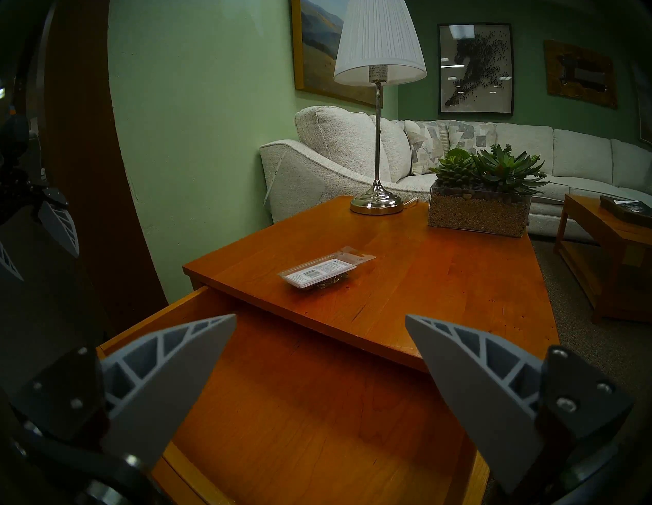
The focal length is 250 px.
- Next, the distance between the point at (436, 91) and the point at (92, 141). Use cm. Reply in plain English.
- Straight-line distance, the point at (436, 91) to the point at (92, 141): 309.4 cm.
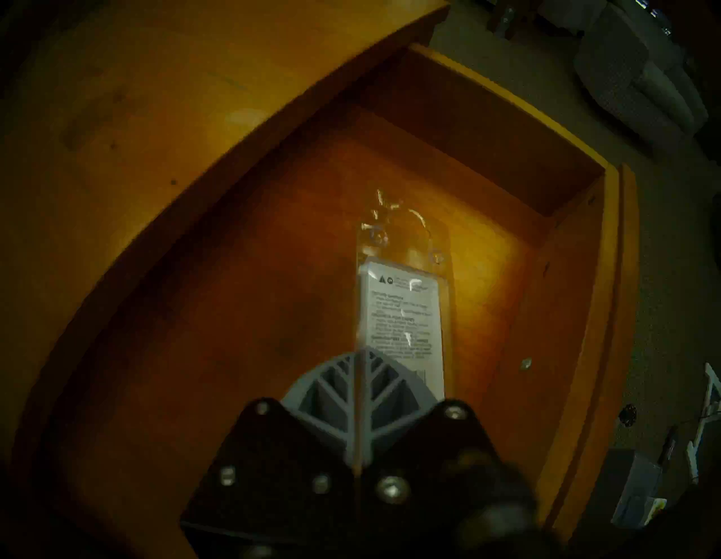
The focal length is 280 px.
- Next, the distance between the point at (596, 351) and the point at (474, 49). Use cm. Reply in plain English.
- Straight-line distance, the point at (596, 351) to the point at (474, 49): 185.4 cm.
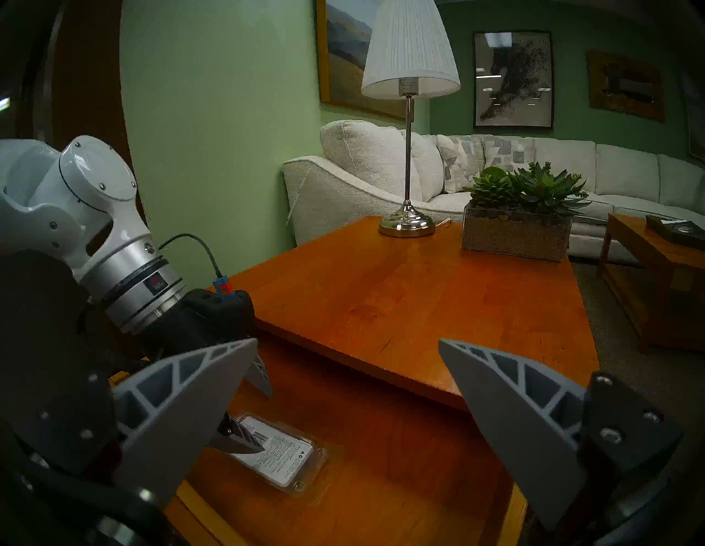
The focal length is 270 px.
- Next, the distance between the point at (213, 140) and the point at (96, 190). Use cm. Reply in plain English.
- Straight-line distance, the point at (213, 140) to the point at (96, 190): 74.4 cm.
